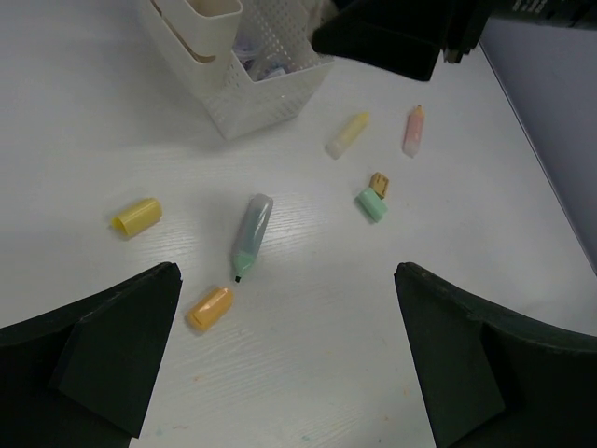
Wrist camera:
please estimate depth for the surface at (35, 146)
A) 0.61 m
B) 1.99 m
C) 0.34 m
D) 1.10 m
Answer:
C) 0.34 m
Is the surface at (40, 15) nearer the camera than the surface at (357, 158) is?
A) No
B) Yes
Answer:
B) Yes
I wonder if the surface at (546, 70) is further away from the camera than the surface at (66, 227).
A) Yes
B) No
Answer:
A) Yes
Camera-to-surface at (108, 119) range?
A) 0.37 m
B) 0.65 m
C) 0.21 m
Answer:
A) 0.37 m
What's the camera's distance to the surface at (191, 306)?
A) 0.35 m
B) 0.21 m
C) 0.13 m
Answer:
A) 0.35 m
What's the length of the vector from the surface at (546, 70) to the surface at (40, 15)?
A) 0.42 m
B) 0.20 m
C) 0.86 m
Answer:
C) 0.86 m
